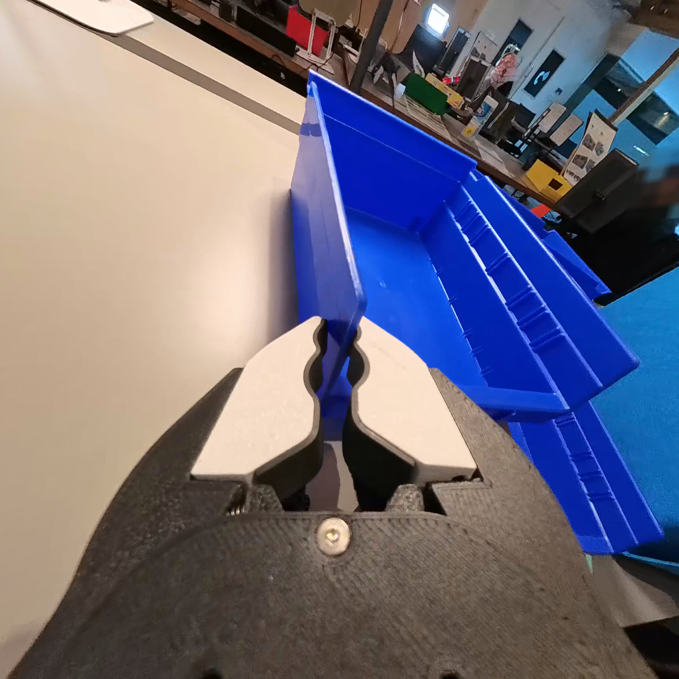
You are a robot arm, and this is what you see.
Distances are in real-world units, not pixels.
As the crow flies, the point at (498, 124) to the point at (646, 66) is 478.4 centimeters.
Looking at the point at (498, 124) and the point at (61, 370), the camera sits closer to the point at (61, 370).
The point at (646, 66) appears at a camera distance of 480.9 centimeters.
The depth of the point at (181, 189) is 24.9 centimeters.
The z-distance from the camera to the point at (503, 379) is 25.5 centimeters.
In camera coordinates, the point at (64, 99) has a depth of 25.0 centimeters.
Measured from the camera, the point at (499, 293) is 27.5 centimeters away.
